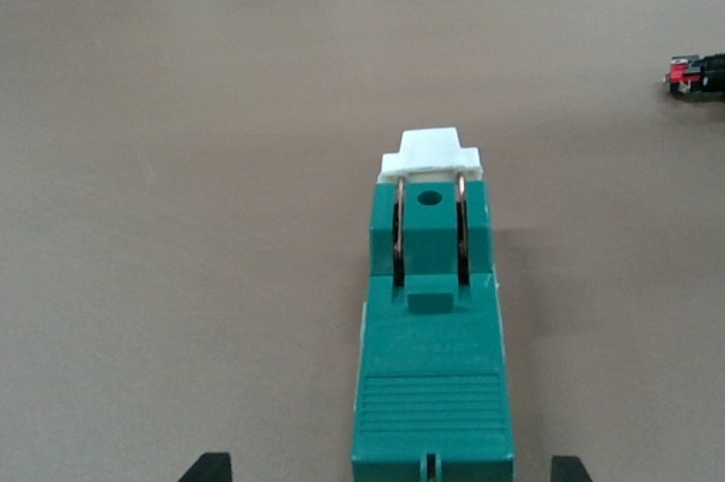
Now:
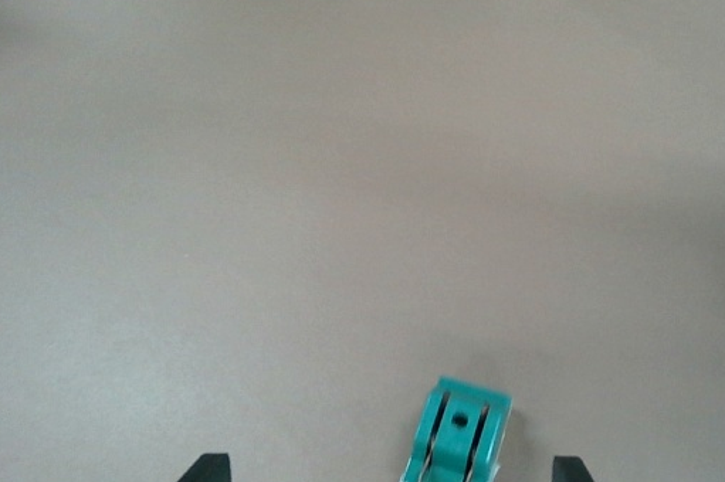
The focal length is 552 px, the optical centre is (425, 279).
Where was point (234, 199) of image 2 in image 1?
[55, 144]
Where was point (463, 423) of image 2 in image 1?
[435, 200]
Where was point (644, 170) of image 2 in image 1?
[534, 53]
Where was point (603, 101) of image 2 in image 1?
[471, 21]
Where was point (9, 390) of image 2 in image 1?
out of view
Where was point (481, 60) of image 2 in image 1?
[337, 14]
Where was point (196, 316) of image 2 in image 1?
[0, 257]
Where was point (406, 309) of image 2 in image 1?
[313, 189]
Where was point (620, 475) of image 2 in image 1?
[648, 270]
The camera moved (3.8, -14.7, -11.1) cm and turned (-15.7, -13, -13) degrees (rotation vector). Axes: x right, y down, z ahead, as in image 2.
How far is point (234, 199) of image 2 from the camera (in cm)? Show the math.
Same point in image 1: (55, 144)
Lens distortion: small
With the camera's turn undone = (55, 144) rotated by (15.7, 13, 13) degrees = (237, -76)
Shift in y = -76 - 199 = -275 px
Pixels from centre = -76 - 279 = -355 px
Depth = (focal length · move down - pixels from centre · move ahead) / shift = (552 · (-14.7) - (-355) · (-11.1)) / (-275) = (-8114.4 - 3940.5) / (-275) = -12054.9 / (-275) = 43.8 cm
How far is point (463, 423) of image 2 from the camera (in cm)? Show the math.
Same point in image 1: (435, 200)
Lens distortion: small
With the camera's turn undone = (435, 200) rotated by (15.7, 13, 13) degrees = (608, 50)
Shift in y = 50 - 423 = -373 px
Pixels from centre = 50 - 279 = -229 px
Depth = (focal length · move down - pixels from centre · move ahead) / shift = (552 · (-14.7) - (-229) · (-11.1)) / (-373) = (-8114.4 - 2541.9) / (-373) = -10656.3 / (-373) = 28.6 cm
